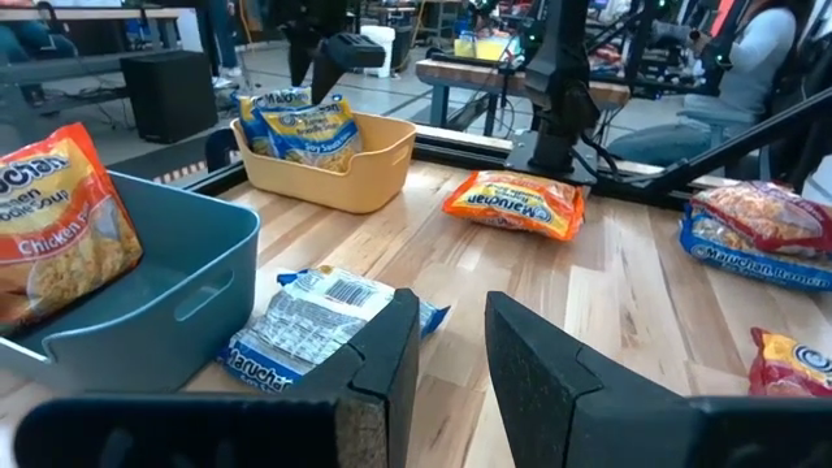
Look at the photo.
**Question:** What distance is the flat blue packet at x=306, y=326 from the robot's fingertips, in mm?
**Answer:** 191

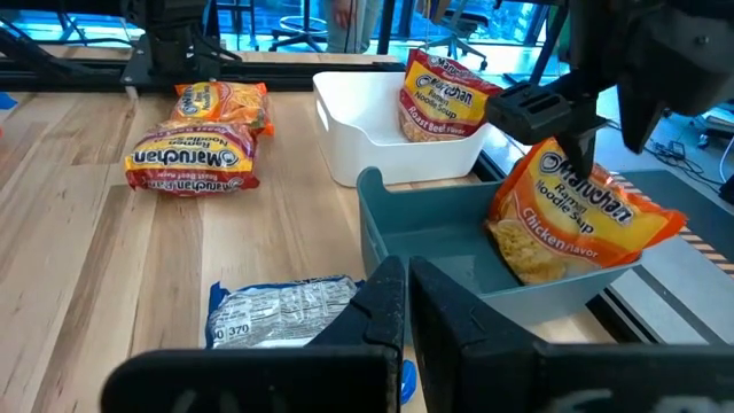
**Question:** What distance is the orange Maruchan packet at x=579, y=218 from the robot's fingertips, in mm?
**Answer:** 241

